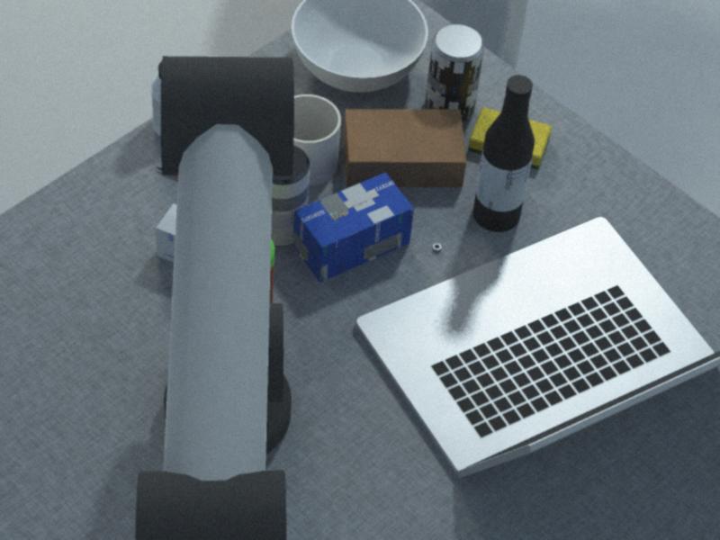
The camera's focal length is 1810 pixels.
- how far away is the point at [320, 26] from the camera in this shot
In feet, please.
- 7.9 feet
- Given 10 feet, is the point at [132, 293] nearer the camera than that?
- yes
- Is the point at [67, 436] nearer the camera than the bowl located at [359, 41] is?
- yes
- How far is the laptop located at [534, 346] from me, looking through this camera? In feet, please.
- 7.0 feet
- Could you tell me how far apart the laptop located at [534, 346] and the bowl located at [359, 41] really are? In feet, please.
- 1.8 feet
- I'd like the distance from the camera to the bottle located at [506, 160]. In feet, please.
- 7.0 feet
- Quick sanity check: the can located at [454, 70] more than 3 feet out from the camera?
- yes
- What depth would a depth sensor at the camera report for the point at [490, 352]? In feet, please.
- 6.9 feet
